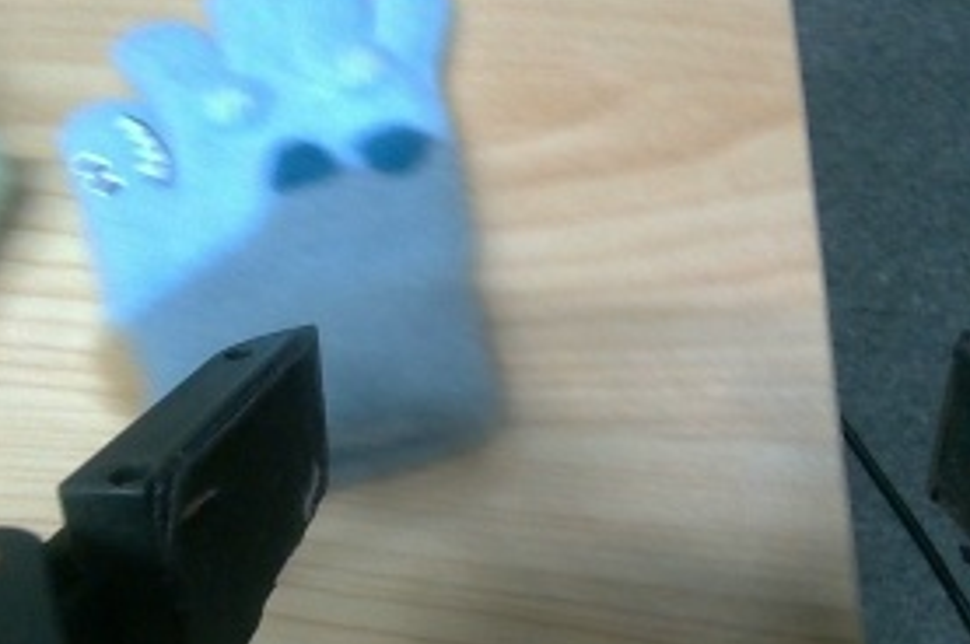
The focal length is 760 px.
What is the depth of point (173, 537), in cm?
6.3
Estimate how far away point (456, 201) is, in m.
0.146
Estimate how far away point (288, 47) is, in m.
0.170
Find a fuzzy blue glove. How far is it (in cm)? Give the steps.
Location: (267, 180)
Opposite edges: (93, 248), (465, 203)
Size in the image = √((465 - 93)² + (248 - 203)²) = 375 px
True size ≈ 7.2 cm
Distance from the camera = focal length × true size / size in the image = 760 × 7.2 / 375 = 14.6 cm
